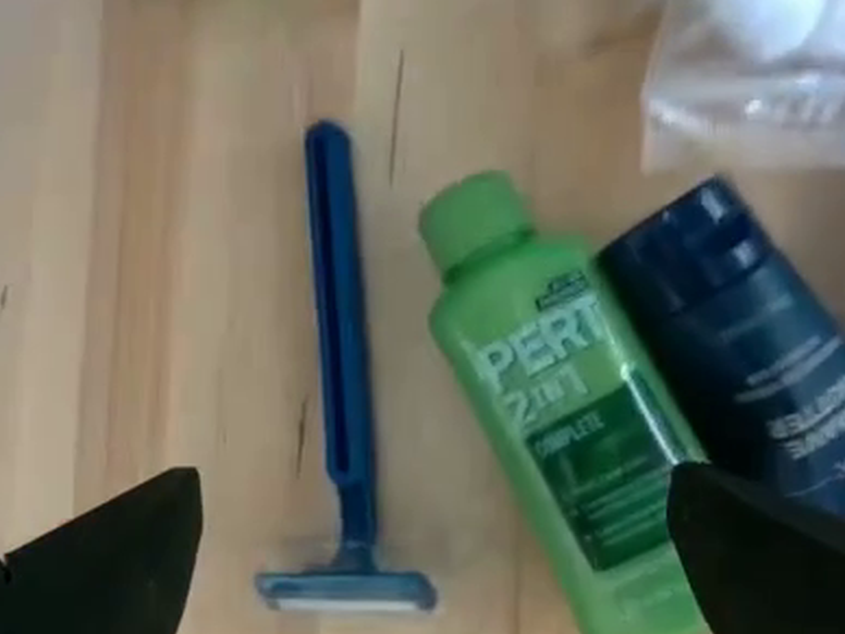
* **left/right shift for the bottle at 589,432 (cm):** 2.7 right
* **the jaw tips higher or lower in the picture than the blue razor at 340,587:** higher
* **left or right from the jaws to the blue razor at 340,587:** left
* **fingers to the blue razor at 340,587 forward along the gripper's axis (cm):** 2.9
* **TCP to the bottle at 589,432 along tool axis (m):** 0.023
